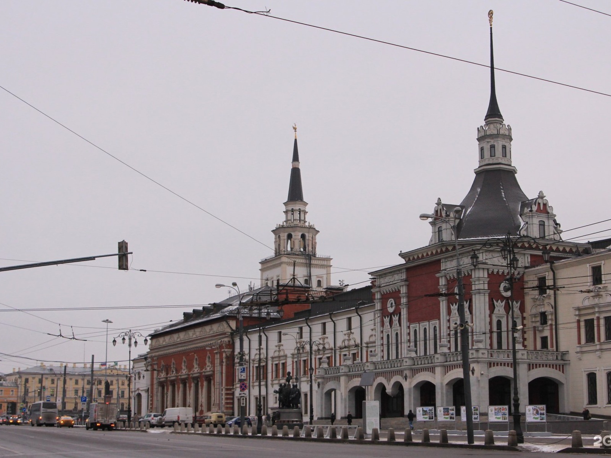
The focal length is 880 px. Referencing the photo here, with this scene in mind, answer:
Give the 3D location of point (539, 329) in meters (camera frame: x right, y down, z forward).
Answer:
(15.44, 6.67, 58.06)

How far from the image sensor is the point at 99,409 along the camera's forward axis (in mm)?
72513

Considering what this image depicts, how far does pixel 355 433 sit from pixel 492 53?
1243 inches

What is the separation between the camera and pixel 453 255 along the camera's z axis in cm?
5968

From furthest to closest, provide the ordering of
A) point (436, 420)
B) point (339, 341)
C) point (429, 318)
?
point (339, 341)
point (429, 318)
point (436, 420)

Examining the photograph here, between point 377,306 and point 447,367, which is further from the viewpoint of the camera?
point 377,306

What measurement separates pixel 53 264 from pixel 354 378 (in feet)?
137

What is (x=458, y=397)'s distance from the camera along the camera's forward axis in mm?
58331

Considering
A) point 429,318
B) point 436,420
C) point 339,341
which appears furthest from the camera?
point 339,341

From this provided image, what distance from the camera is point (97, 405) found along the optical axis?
7270 cm

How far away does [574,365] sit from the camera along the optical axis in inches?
2175

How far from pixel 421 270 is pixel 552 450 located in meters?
30.8

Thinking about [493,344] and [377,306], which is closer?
[493,344]

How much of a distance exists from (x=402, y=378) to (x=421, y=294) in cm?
651

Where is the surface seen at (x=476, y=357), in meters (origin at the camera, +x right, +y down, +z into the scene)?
(10.53, 7.90, 54.14)

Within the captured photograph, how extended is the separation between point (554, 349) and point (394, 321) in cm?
1313

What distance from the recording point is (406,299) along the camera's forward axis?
64.6m

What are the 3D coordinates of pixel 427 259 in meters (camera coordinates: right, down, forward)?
(8.58, 2.11, 61.93)

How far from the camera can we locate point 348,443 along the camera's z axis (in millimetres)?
41866

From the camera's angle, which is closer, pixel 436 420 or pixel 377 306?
pixel 436 420

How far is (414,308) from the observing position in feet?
209

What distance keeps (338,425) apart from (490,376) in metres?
9.83

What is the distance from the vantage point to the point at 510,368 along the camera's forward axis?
179 feet
